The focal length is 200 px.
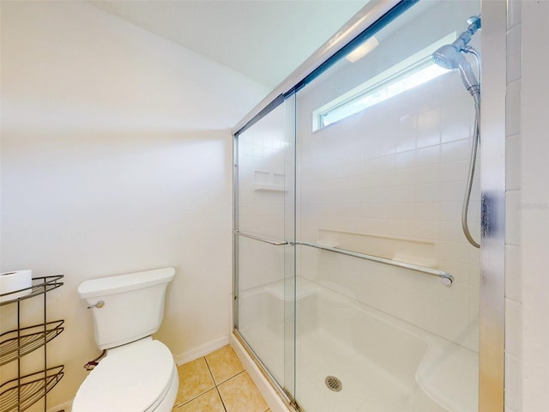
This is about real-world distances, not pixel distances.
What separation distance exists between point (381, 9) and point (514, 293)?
846 millimetres

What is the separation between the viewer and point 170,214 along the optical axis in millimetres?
1373

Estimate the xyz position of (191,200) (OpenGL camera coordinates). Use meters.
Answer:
(-0.61, 0.04, -1.46)

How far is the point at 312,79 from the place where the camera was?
3.37 ft

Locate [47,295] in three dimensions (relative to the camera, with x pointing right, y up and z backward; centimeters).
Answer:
(-119, -47, -104)

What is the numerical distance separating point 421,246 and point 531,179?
0.85 metres

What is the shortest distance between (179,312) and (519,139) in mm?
1773

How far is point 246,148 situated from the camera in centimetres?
162

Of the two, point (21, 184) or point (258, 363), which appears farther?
point (258, 363)

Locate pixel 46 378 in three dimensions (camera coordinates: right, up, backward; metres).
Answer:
(-1.17, -0.89, -1.02)

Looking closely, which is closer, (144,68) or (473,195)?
(473,195)

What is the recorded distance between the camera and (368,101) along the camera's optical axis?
1373 millimetres

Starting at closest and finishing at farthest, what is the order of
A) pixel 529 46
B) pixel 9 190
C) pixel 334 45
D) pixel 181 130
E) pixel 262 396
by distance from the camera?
pixel 529 46 → pixel 334 45 → pixel 9 190 → pixel 262 396 → pixel 181 130

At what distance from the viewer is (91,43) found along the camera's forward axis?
1140mm

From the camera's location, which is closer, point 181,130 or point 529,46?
point 529,46

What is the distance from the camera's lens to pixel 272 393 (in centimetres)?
112

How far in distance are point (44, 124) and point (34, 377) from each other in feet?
4.24

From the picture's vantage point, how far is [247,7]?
1116 mm

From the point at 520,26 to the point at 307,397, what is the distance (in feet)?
5.21

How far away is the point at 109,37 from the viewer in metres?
1.19

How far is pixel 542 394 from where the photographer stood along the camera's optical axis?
0.36 metres

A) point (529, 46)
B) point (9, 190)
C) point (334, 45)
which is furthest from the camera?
point (9, 190)

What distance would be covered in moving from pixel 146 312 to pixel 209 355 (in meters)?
0.67
